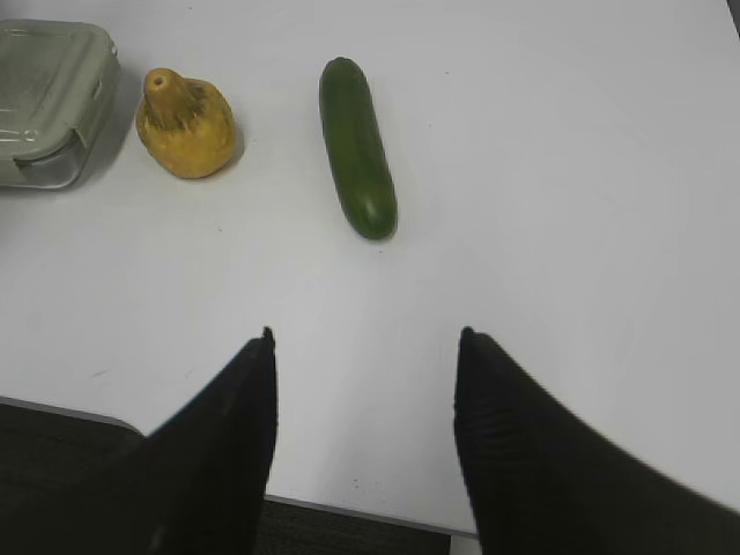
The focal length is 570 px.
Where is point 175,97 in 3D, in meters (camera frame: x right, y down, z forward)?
(-0.128, -0.103, 0.370)

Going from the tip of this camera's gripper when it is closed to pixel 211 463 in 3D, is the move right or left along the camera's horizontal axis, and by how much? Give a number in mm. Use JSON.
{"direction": "left", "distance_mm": 20}

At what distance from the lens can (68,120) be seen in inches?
14.87

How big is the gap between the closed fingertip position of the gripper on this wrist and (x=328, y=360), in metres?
0.239

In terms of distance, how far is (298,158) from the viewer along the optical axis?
44.8 cm

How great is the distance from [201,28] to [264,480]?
0.513m

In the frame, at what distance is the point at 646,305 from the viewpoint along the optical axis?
38.9 centimetres

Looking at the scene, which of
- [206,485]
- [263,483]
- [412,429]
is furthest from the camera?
[412,429]

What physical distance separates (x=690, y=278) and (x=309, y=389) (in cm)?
27.7

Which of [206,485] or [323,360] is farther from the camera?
[323,360]

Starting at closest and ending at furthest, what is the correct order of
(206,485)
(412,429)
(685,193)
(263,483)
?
(206,485) → (263,483) → (412,429) → (685,193)

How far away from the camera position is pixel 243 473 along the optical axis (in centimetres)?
9.4

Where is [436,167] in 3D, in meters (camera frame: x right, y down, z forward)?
(0.050, -0.071, 0.451)

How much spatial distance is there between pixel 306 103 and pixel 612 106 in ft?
0.873

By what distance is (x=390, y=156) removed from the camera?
455 millimetres

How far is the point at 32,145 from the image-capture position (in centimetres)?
36.5

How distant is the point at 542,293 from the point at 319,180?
0.184 m

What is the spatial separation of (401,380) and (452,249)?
107 millimetres

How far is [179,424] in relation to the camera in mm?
84

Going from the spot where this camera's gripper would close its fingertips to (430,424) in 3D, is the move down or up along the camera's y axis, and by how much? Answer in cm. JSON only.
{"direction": "down", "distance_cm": 7.4}

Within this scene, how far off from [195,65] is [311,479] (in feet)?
1.206

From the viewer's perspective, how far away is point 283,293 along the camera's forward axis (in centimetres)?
38.0

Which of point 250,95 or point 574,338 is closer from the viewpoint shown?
point 574,338

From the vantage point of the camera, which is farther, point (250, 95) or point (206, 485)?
point (250, 95)

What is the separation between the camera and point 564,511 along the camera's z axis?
6.4 cm

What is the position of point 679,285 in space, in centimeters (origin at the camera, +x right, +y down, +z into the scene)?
(21.4, 2.0, 39.9)

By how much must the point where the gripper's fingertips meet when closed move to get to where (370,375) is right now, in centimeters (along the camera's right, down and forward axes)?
(0.0, 4.8, 23.0)
